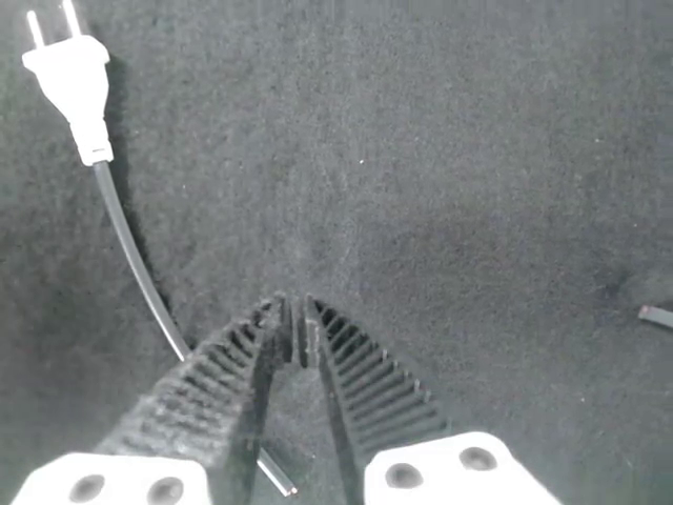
Straight-line distance, the surface at (315, 383) to the plug at (64, 75): 12.9cm.
The plug at (64, 75) lies at roughly 15.4cm from the camera.
The z-distance from the camera to the surface at (661, 226) is 15.2cm.
Looking through the camera, the surface at (315, 383) is about 15.9cm away.
